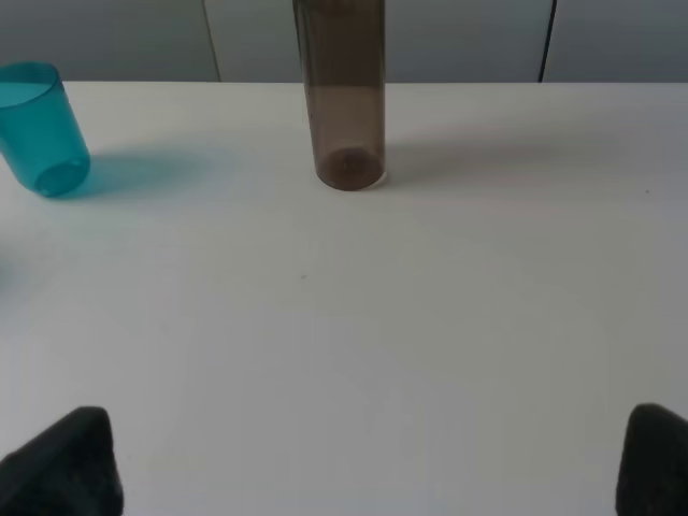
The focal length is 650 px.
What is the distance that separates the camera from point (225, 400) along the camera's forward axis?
1.393 ft

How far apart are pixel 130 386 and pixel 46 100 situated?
0.233m

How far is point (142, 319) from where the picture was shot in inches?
18.51

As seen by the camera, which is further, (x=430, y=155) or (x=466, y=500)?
(x=430, y=155)

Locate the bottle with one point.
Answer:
[344,97]

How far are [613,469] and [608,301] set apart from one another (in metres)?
0.128

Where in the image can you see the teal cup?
(42, 128)

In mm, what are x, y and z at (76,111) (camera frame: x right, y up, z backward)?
(-262, 144, -643)

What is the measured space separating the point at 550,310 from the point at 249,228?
24.0 cm

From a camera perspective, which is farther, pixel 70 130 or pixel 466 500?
pixel 70 130

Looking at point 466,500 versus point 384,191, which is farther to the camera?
point 384,191

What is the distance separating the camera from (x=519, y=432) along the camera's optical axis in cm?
40.3

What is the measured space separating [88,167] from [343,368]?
30.3 cm

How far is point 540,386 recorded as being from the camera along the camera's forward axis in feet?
1.389

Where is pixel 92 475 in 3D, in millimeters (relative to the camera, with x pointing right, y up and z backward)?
(-42, -36, -109)

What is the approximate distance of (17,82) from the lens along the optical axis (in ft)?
1.774

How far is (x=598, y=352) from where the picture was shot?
0.439m

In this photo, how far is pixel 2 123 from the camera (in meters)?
0.500

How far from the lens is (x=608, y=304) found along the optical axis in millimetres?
466
